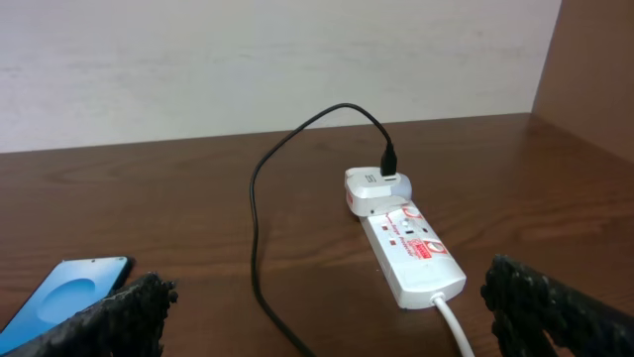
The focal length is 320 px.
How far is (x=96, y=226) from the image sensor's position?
381 mm

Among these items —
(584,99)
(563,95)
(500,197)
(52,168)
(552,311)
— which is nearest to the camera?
(552,311)

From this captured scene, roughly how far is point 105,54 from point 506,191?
0.63m

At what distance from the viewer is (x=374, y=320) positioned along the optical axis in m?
0.27

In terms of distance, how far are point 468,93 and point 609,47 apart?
0.21 meters

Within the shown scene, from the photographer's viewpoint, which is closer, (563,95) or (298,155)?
(298,155)

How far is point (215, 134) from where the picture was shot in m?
0.60

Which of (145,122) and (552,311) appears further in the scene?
(145,122)

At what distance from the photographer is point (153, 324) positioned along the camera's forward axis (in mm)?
88

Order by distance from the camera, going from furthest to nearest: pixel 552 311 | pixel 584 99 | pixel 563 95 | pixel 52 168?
pixel 563 95
pixel 584 99
pixel 52 168
pixel 552 311

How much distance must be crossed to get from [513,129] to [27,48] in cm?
82.4

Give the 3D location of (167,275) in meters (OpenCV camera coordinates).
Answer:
(-0.143, 0.096, 0.314)

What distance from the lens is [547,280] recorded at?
76 mm

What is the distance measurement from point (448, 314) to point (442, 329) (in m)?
0.01

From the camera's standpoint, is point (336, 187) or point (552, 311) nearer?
point (552, 311)

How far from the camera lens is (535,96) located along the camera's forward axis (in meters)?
0.65

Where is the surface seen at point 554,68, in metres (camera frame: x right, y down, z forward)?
(0.449, -0.202, 0.594)

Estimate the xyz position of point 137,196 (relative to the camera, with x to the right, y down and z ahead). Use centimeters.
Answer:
(-23.9, 2.7, 43.2)

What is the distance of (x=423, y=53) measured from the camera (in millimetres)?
577

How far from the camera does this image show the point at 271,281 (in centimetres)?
30.4

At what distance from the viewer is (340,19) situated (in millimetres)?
531

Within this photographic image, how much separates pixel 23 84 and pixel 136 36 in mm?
202

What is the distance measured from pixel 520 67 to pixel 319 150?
431 mm
